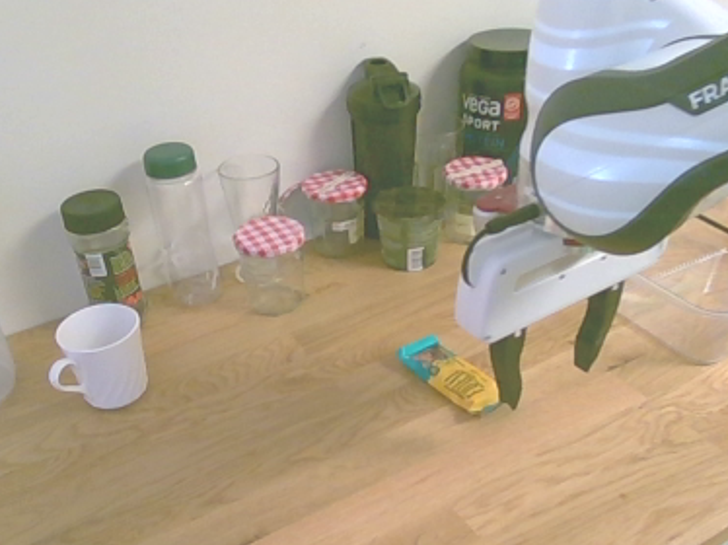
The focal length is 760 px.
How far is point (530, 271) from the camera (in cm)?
56.1
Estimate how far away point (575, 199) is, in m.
0.407
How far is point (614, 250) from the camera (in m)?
0.421
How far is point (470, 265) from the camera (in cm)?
54.2
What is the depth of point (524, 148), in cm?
54.3
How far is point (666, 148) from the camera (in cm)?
36.6
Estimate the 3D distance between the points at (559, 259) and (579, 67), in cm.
14.7
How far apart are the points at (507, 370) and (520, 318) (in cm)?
6.9
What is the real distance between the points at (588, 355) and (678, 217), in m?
0.313
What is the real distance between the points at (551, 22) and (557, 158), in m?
0.125
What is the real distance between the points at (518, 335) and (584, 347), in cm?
11.4
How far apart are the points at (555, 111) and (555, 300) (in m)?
0.209
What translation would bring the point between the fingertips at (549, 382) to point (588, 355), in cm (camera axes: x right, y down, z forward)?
3.5, -2.4, 0.2
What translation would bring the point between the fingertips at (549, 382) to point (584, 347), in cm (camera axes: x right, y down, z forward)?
3.2, -3.1, 0.3
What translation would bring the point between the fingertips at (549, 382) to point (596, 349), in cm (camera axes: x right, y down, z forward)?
3.9, -3.0, -0.7
